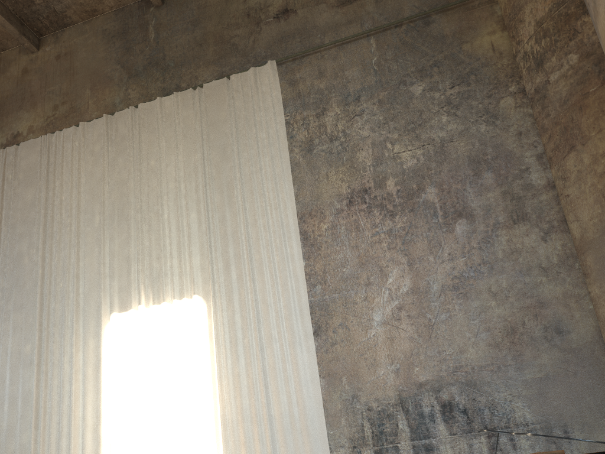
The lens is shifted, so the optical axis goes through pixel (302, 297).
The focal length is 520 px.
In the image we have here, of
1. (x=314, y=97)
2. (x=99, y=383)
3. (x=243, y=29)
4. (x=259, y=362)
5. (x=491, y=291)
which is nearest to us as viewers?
(x=491, y=291)

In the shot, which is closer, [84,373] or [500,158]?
[500,158]

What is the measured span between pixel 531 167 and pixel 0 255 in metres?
9.83

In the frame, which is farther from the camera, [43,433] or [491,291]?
[43,433]

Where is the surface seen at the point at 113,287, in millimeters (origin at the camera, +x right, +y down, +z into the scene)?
(-3360, -182, 9242)

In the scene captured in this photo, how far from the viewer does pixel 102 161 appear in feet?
33.3

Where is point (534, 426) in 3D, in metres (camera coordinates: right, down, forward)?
(3.11, 1.73, 6.94)

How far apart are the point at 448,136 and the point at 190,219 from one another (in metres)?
4.59

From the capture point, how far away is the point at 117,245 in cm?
953

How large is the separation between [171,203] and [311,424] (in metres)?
4.70

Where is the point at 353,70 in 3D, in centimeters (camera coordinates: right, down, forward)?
(90, -405, 929)

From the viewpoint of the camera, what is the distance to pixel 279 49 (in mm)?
9892

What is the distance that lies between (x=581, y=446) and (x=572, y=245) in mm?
2766

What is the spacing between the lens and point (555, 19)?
7676 millimetres

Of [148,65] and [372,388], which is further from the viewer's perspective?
[148,65]

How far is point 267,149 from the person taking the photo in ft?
30.1

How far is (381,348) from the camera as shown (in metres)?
7.80

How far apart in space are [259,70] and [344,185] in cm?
297

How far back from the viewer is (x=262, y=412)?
788 centimetres

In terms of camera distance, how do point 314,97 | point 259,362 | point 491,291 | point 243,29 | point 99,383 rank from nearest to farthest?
point 491,291 → point 259,362 → point 99,383 → point 314,97 → point 243,29

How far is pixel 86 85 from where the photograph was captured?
36.5ft

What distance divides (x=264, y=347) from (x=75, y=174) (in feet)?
18.0

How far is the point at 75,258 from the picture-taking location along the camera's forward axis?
31.7 feet
